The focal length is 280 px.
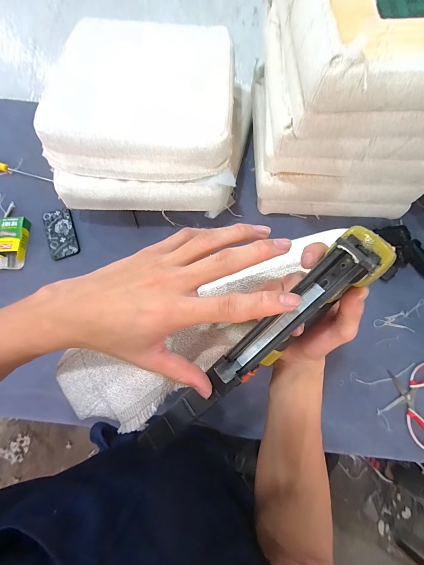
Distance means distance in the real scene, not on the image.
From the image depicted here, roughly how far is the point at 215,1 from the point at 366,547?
2.69 metres

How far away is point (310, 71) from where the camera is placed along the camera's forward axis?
42.9 cm

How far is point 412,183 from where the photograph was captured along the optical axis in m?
0.70

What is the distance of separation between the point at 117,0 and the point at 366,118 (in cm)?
165.0

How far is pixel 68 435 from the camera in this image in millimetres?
1318

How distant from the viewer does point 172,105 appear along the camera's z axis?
27.06 inches

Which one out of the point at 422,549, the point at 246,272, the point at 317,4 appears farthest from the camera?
the point at 422,549

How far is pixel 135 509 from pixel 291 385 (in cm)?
19.7

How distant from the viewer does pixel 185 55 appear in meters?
0.75

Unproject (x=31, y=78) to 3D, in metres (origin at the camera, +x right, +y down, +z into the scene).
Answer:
(-0.800, -0.904, 1.225)

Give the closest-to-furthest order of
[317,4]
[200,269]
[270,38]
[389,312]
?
[200,269] < [317,4] < [270,38] < [389,312]

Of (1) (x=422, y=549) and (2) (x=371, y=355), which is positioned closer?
(2) (x=371, y=355)

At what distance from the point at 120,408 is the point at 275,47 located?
0.80m

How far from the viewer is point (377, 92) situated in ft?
1.39

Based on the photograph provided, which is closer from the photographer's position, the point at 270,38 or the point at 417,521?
the point at 270,38

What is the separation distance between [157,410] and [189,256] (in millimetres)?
181

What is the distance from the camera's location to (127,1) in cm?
141.8

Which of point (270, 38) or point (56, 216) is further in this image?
point (56, 216)

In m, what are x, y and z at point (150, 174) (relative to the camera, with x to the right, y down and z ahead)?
(-0.153, -0.268, 0.686)

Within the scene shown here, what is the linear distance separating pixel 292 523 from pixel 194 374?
0.23 meters

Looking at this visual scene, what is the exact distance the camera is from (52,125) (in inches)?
25.51

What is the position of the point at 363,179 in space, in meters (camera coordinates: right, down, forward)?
(0.385, -0.262, 0.701)

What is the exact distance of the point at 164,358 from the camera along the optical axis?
235 millimetres
